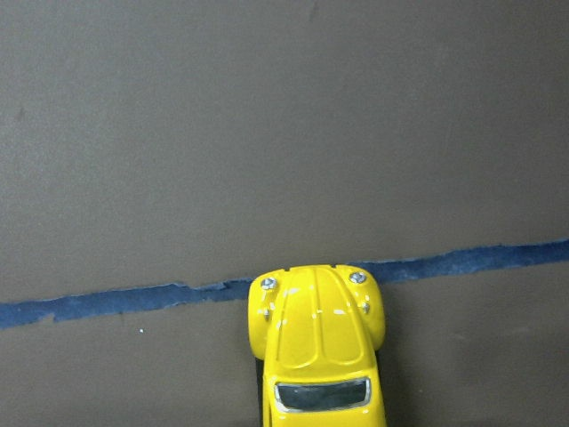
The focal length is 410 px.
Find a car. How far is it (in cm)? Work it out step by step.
Pixel: (316, 319)
Opposite edges: (251, 347), (381, 345)
Apparent size = sqrt((381 - 251)^2 + (347 - 345)^2) = 130 px
True size ≈ 4.3 cm
Distance from the camera = focal length * true size / apparent size = 410 * 4.3 / 130 = 13.6 cm
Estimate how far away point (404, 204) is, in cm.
16.3
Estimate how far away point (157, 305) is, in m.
0.162
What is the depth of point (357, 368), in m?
0.123
